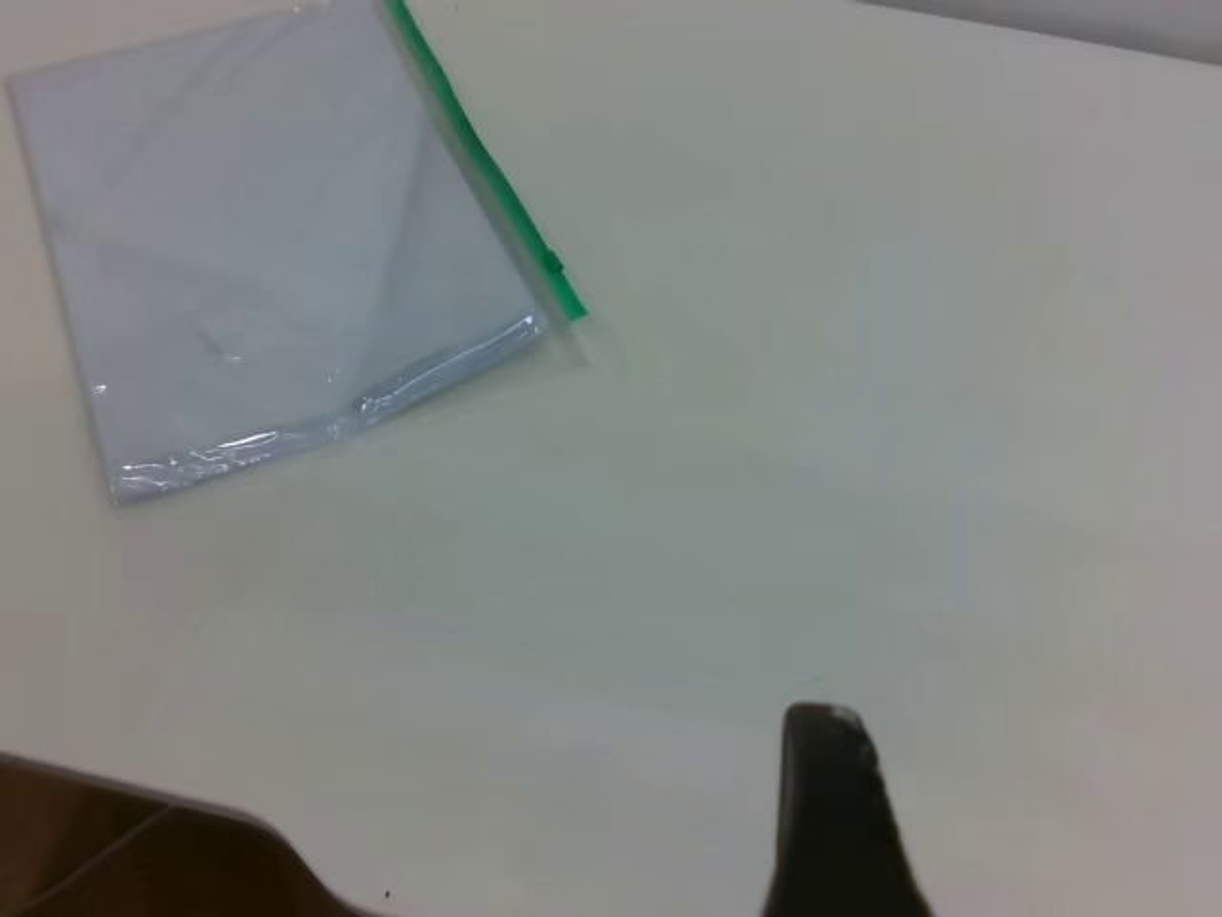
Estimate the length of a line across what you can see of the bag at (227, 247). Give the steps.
Actual size ≈ 21.6 cm
Edges: (60, 293), (466, 183)
Size in pixels = √((466 - 60)² + (293 - 183)²) = 421 px
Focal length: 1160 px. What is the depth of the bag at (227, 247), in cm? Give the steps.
Distance = focal length · actual size / size in pixels = 1160 · 21.6 / 421 = 59.5 cm
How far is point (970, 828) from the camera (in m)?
0.468
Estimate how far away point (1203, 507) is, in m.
0.546
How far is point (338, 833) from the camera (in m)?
0.460
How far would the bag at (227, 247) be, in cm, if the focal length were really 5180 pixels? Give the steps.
Distance = focal length · actual size / size in pixels = 5180 · 21.6 / 421 = 265.8 cm
